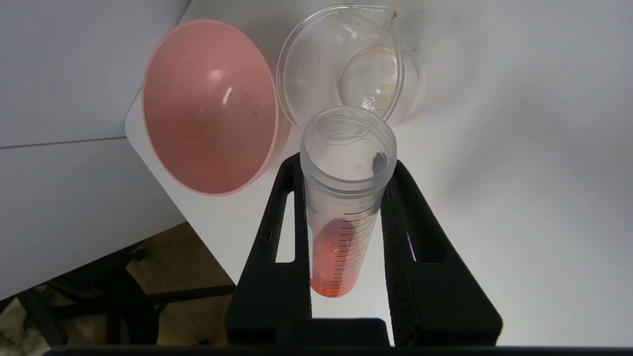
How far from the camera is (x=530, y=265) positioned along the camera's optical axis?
0.863ft

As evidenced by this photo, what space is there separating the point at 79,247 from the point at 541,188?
0.746 meters

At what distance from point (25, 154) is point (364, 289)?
0.403 meters

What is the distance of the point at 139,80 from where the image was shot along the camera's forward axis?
0.390 meters

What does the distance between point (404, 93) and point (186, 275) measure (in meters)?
1.606

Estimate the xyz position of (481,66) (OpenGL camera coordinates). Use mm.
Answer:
(133, 87, -250)

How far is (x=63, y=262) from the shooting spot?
2.023 feet

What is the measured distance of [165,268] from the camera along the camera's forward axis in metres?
1.653

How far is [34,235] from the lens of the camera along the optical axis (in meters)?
0.480

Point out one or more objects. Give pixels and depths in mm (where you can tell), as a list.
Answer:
- tube (346,197): 105 mm
- red liquid (328,256)

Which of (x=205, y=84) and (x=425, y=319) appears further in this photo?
(x=205, y=84)

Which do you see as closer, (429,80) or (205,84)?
(429,80)

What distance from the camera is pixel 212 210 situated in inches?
15.74

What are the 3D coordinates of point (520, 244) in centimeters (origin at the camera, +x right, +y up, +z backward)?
(17.2, -5.7, -26.3)

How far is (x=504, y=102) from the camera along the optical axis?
249mm

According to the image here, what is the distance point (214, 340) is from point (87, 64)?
160.2 centimetres

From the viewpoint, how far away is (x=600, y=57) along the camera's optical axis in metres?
0.220

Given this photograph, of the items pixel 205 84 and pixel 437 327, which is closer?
pixel 437 327
